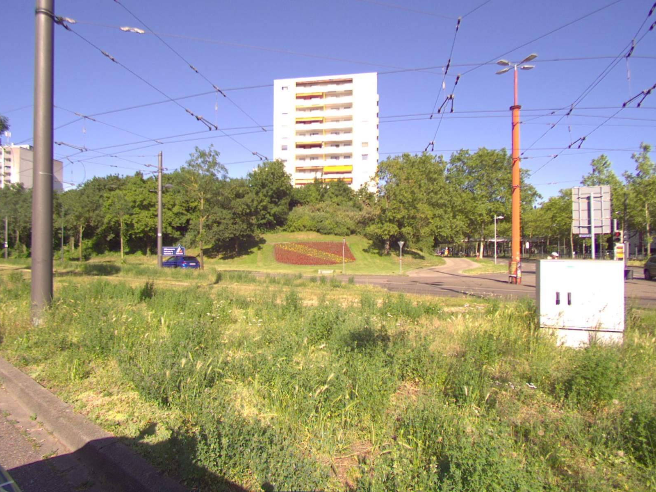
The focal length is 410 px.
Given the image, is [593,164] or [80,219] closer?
[80,219]

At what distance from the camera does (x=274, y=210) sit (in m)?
52.3

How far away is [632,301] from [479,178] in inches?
2716

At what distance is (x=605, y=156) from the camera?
187 ft

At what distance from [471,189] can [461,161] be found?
8.05m

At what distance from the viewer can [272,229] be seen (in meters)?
53.9

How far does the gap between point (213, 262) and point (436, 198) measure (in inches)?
1671

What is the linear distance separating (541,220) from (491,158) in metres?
20.4

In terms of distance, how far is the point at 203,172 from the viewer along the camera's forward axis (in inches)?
958

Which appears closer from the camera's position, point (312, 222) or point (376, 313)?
point (376, 313)

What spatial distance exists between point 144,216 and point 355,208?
28.8 m

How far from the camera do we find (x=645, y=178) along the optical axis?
4722 cm

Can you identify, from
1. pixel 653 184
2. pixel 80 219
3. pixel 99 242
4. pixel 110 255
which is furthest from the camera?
pixel 99 242

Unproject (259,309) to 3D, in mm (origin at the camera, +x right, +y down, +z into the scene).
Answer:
(-1484, 1332, 8725)

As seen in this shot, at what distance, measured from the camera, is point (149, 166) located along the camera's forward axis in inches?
707

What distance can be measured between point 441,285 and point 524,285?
4687mm

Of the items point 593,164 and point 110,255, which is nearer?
point 593,164

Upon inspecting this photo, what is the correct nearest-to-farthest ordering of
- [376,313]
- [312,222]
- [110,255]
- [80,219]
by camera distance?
[376,313] → [80,219] → [312,222] → [110,255]

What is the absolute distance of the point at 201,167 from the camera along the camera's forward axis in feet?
81.8

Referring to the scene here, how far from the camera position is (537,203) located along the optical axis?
81.7 metres

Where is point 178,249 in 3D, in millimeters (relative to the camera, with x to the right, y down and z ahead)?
(-16779, 410, 44823)

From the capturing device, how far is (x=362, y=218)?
53942 mm

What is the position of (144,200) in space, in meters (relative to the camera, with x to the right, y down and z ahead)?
(-23.47, -5.70, 50.58)
